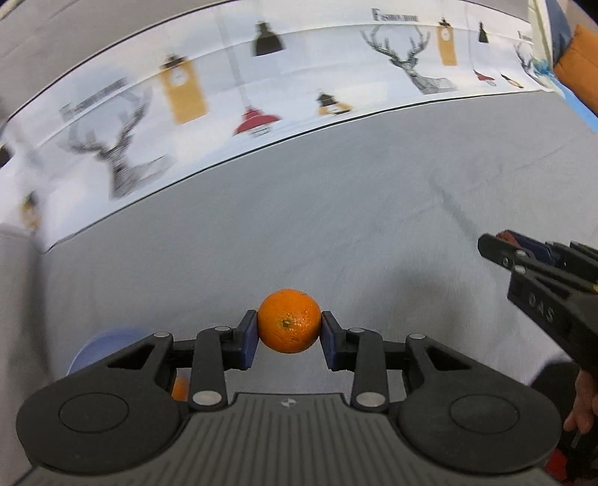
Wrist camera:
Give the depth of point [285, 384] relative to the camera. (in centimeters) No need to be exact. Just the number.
24
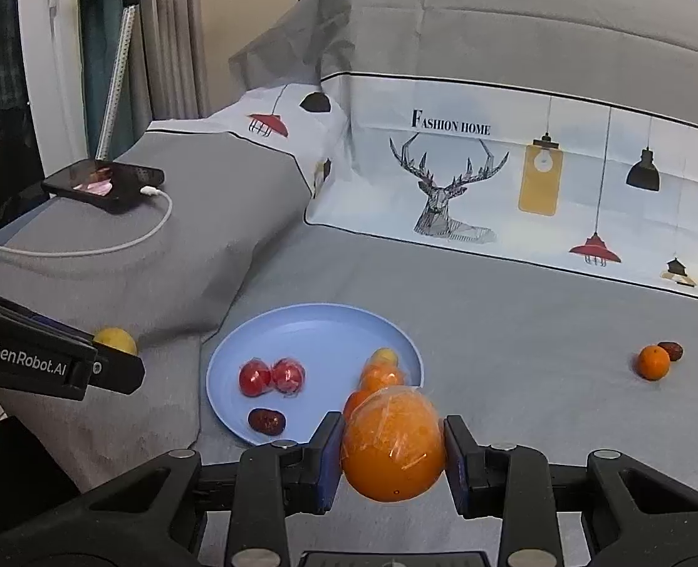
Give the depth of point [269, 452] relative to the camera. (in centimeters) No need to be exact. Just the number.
9
